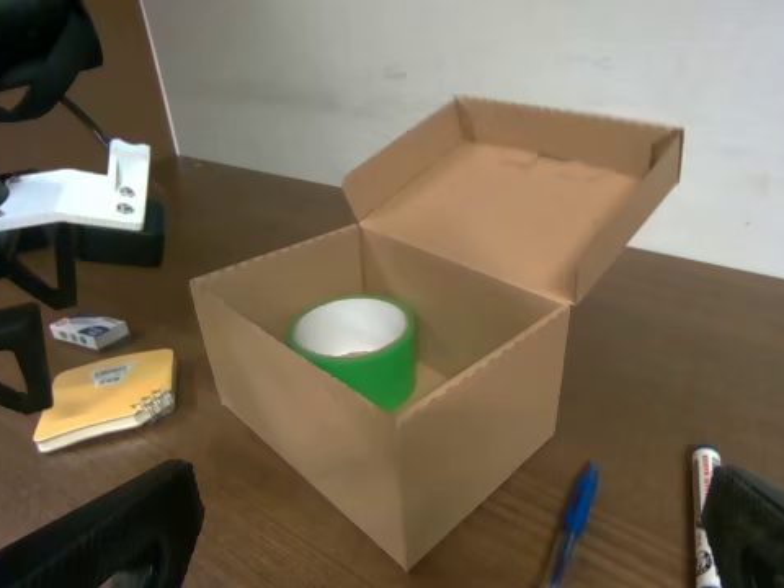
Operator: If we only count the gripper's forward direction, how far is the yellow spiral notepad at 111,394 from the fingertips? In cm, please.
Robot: 22.8 cm
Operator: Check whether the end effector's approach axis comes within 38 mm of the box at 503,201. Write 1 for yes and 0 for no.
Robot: 0
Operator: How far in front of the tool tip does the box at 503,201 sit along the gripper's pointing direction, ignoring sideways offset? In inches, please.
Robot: 12.9 in
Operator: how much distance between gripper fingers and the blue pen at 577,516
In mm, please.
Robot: 222 mm
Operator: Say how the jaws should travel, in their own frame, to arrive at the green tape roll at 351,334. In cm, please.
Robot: left 7.6 cm, down 11.6 cm, forward 26.5 cm
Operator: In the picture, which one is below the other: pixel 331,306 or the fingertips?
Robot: the fingertips
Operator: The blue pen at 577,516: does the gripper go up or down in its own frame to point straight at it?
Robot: down
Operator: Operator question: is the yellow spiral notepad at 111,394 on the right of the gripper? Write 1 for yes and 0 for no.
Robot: 0
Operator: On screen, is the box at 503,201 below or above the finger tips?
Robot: above
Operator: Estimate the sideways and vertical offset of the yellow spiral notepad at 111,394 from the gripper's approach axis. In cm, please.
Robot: left 23.8 cm, down 14.4 cm
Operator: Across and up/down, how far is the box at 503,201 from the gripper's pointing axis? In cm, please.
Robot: right 3.6 cm, down 3.5 cm
